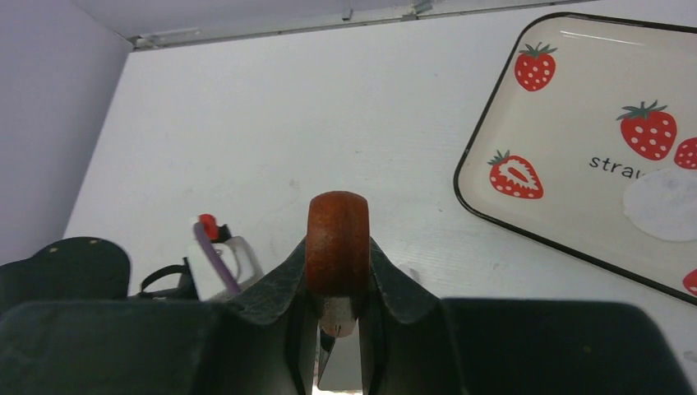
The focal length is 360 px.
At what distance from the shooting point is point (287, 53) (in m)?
0.588

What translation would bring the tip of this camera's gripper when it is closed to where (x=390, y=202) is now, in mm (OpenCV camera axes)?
(60, -12, 300)

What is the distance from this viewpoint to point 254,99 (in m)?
0.587

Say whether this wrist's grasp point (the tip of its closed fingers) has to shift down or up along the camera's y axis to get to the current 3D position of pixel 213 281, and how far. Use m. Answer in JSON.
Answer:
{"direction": "down", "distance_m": 0.044}

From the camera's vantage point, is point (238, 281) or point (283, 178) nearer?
point (238, 281)

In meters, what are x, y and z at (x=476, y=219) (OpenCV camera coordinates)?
(0.148, 0.025, 0.405)

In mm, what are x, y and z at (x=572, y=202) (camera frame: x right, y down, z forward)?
(238, 6, 371)

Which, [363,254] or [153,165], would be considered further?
[153,165]

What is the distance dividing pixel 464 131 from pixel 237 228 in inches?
13.49

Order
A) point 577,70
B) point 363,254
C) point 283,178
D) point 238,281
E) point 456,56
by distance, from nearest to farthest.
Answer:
point 363,254
point 238,281
point 577,70
point 456,56
point 283,178

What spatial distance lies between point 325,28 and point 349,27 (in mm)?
55

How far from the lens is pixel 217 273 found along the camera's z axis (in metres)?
0.262

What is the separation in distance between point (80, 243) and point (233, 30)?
21.87 inches

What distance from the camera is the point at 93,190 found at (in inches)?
26.73

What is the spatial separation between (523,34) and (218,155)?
1.536 ft

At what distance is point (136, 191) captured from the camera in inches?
24.88

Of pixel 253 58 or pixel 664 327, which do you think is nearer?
pixel 664 327

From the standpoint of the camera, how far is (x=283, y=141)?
540mm

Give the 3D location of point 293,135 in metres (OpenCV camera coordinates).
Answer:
(-0.078, -0.092, 0.535)

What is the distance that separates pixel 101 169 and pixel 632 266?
2.742ft

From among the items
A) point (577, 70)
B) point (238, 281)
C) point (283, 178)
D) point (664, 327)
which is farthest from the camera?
point (283, 178)

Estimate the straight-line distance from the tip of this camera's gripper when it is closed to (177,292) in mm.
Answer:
221

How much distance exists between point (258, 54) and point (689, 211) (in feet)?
1.998

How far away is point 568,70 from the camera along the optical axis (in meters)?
0.409

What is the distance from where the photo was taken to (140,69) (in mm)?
731

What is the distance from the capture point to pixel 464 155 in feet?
1.353

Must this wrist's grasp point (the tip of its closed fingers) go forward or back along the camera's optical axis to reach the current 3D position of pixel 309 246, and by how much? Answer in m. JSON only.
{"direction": "back", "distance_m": 0.058}
